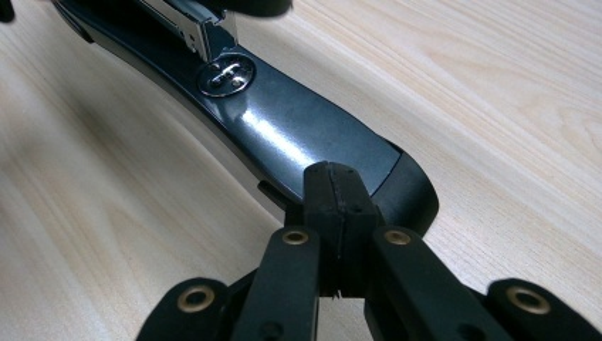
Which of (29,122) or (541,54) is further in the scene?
(541,54)

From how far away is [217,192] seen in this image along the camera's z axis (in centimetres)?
12.9

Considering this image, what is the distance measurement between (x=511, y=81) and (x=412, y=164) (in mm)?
99

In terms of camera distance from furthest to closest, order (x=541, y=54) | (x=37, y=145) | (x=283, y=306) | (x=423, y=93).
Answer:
(x=541, y=54) > (x=423, y=93) > (x=37, y=145) > (x=283, y=306)

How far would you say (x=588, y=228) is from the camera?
13.1 centimetres

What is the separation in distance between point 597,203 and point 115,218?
206 mm

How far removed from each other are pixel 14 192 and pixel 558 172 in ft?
0.782

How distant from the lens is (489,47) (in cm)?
18.4

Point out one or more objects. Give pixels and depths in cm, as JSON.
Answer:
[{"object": "anvil plate", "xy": [229, 74], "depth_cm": 13.9}, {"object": "staple channel", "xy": [189, 23], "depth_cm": 11.5}]

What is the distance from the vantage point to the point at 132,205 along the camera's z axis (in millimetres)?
124

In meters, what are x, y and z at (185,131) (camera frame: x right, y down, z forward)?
(-0.053, -0.018, 0.142)

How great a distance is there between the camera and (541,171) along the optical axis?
0.472ft

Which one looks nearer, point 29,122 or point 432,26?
point 29,122

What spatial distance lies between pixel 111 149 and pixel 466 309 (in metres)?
0.144

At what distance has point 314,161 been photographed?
12.2 cm

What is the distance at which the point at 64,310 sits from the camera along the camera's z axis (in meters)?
0.105

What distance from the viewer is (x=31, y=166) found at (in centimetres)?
13.0

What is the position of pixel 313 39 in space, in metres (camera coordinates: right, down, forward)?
(0.007, -0.076, 0.178)
